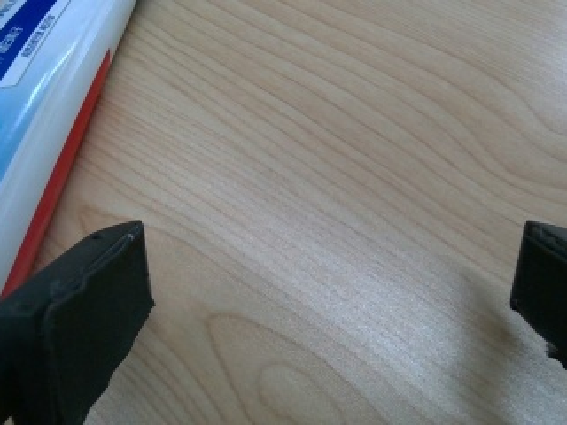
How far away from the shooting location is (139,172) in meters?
0.134

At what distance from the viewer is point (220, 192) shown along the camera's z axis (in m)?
0.128

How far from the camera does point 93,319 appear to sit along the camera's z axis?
6.5cm

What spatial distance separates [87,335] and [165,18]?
15.3 centimetres

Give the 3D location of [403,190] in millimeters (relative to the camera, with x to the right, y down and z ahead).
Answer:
(39, -7, 123)

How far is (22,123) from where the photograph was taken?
110mm

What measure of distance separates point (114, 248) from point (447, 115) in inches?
4.63

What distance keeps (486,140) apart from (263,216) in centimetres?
8.1

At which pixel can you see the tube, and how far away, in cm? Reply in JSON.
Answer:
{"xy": [0, 140], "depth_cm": 10.5}

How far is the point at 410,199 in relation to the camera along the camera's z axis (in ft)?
0.399

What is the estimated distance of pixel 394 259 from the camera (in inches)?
4.43

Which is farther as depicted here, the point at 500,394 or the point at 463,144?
the point at 463,144

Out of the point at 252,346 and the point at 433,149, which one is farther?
the point at 433,149

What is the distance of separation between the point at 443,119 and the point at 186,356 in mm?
114

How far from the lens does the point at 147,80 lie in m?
0.154

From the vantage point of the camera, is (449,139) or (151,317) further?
(449,139)

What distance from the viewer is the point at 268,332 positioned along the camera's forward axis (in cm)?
10.6

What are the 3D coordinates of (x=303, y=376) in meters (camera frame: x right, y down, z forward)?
(0.005, 0.043, 0.100)
